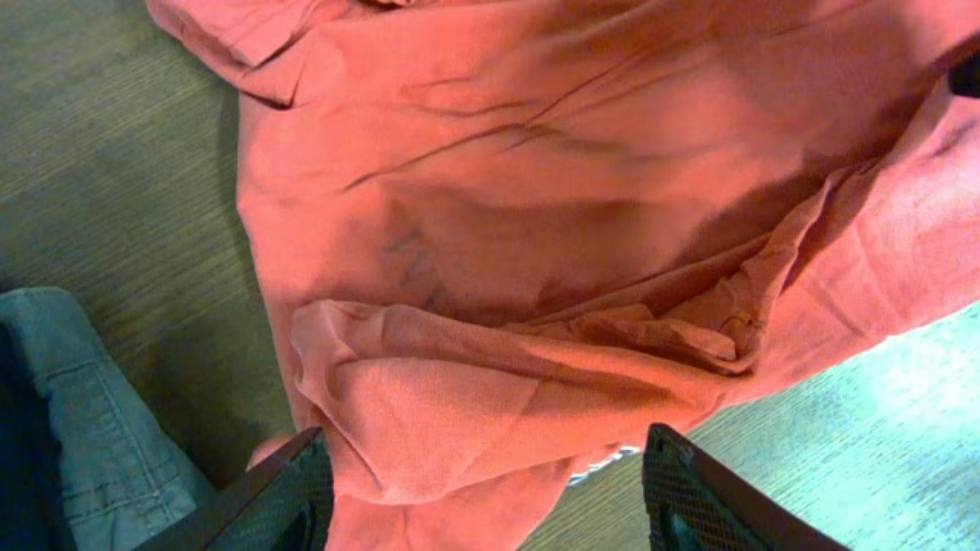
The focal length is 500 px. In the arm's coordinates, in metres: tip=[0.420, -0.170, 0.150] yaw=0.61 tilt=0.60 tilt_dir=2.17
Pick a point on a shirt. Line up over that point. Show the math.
Shirt: pixel (506, 276)
Spot straight below the gripper: (486, 386)
Offset right in the image: about 0.009 m
Offset up in the image: about 0.055 m
Image right, in the arm's axes = (cos(yaw), sin(yaw)) = (cos(0.61), sin(0.61)) = (0.820, 0.573)
Image up, in the arm's axes = (-sin(yaw), cos(yaw)) = (-0.573, 0.820)
Move = offset right * image right + offset up * image up = 0.009 * (0.820, 0.573) + 0.055 * (-0.573, 0.820) = (-0.024, 0.050) m
Goal = tip + move = (0.420, -0.170) + (-0.024, 0.050) = (0.396, -0.120) m
Length of the move = sqrt((-0.024)^2 + 0.050^2) = 0.055 m
Lined up to begin with (within 0.02 m)? 0.055 >= 0.02, so no
